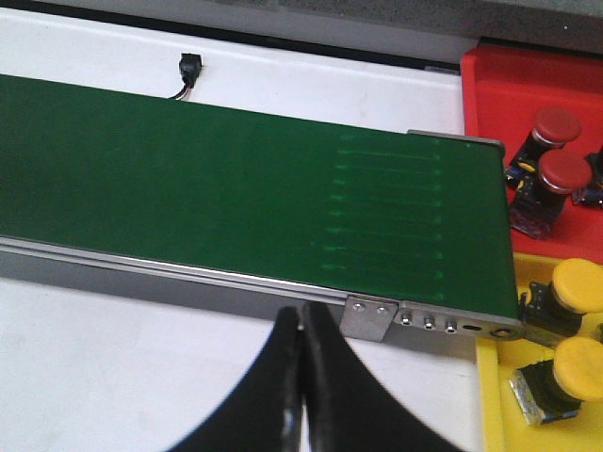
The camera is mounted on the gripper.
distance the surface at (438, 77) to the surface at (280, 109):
7.3 inches
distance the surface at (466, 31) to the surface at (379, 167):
8.6 inches
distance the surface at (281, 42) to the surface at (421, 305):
14.6 inches
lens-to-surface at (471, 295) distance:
11.8 inches
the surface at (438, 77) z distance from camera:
20.6 inches
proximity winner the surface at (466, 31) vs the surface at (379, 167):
The surface at (379, 167)
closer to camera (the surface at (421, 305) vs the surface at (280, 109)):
The surface at (421, 305)
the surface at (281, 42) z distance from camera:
21.4 inches
